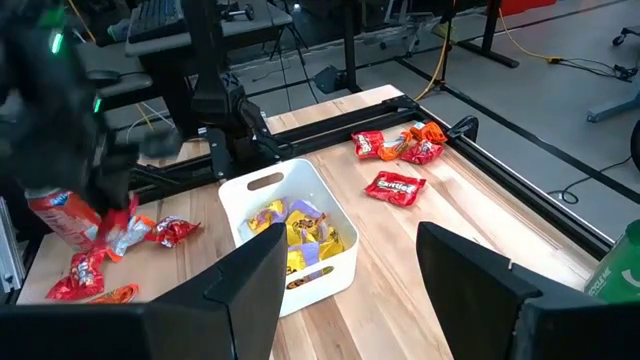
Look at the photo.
Input: Robot: what's my move to the green can in my own frame, on all axes in millimeters?
Output: Should be 275 mm right, 156 mm down and 168 mm forward.
Input: how much distance between gripper fingers and the shiny red candy packet located at <394, 188>
In millimeters, please.
Output: 430 mm in a straight line.
